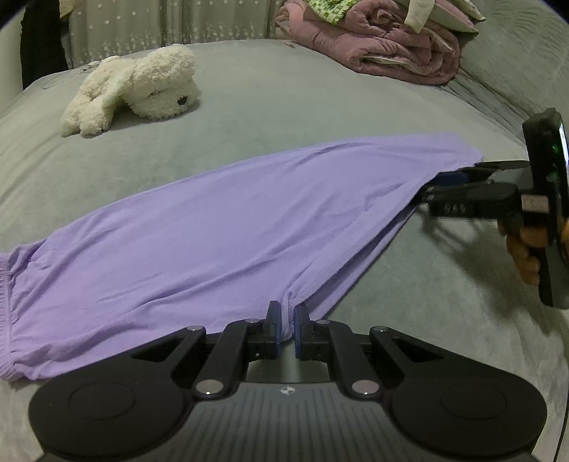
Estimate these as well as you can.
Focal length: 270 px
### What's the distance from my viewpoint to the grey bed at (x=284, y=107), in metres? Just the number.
0.409

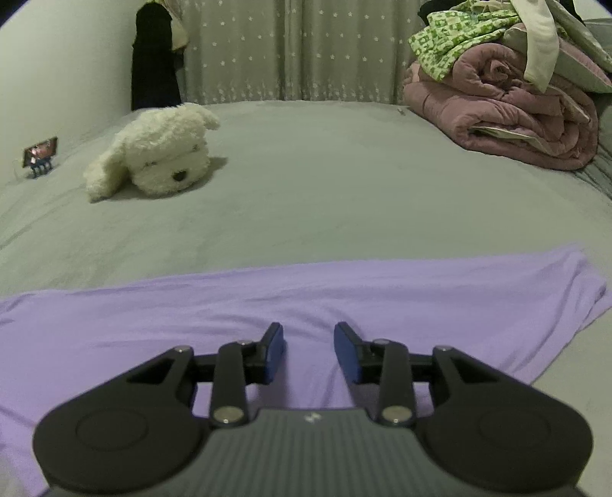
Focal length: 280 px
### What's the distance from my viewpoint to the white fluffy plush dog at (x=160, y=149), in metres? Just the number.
0.312

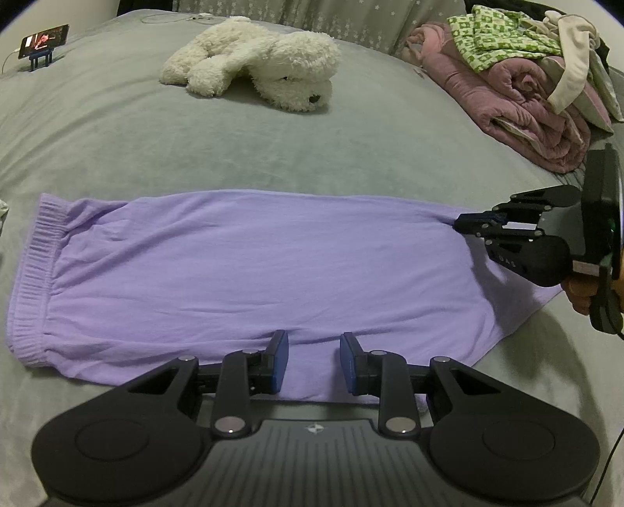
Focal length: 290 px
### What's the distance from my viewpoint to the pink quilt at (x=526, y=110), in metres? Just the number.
0.625

